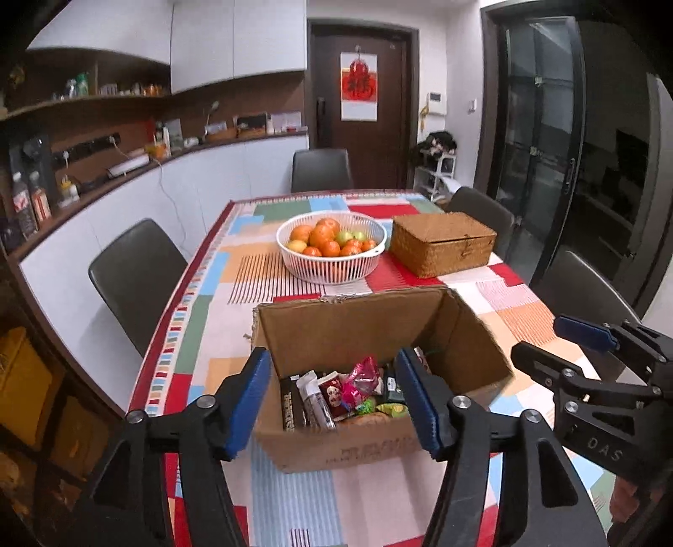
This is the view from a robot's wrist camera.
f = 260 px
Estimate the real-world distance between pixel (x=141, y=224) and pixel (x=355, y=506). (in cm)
94.6
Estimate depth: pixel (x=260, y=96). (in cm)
157.9
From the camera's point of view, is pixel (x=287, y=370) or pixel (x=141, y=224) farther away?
pixel (x=141, y=224)
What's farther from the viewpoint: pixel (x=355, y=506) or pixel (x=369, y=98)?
pixel (x=369, y=98)
